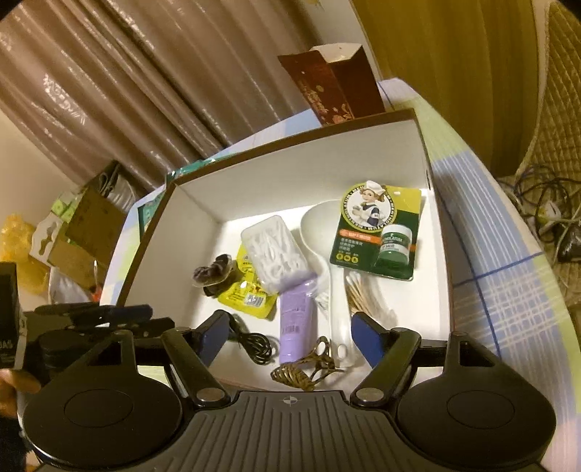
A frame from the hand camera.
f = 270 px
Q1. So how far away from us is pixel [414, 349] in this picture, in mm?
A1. 77 millimeters

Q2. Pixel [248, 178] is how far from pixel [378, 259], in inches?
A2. 7.6 inches

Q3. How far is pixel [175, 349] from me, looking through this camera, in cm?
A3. 7.7 centimeters

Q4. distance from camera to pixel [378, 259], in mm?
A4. 257 millimeters

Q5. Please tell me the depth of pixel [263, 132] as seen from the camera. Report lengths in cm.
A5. 56.0 centimeters

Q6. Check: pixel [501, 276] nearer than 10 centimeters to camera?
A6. no

